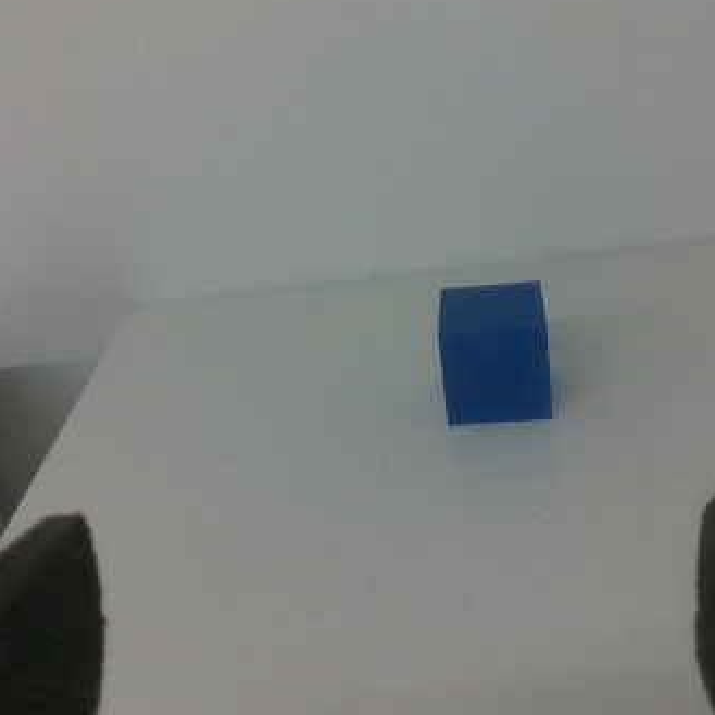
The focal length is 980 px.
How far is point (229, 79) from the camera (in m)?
0.606
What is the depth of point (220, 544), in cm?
42.6
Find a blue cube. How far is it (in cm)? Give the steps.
Pixel: (494, 333)
Edges: (489, 285), (499, 419)
Apparent size = √((499 − 489)² + (419 − 285)²) = 134 px
Actual size ≈ 6.6 cm
Distance = focal length × actual size ÷ apparent size = 980 × 6.6 ÷ 134 = 48.3 cm
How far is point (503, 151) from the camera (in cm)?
61.9
